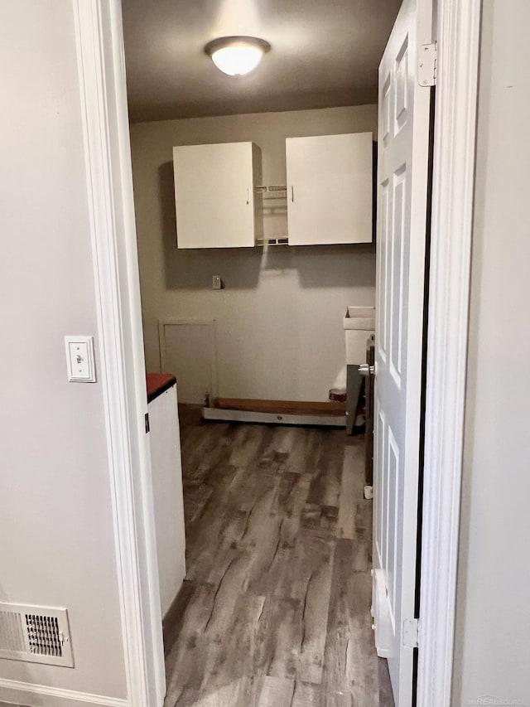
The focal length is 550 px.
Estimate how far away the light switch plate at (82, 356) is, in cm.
146.8
